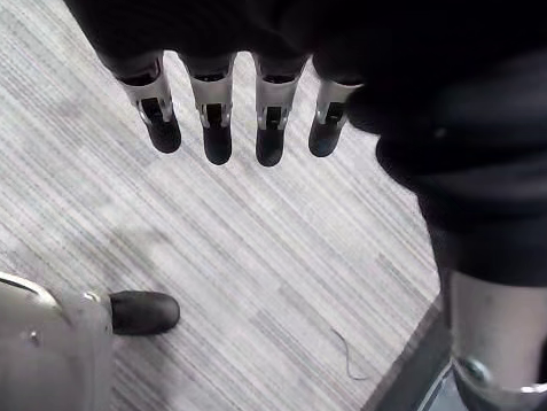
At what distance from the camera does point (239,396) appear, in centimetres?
53.1
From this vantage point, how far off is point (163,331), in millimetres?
508
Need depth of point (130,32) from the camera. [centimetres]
8.4
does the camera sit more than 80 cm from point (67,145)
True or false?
false
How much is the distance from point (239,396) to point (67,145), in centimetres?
47.9
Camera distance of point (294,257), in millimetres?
604
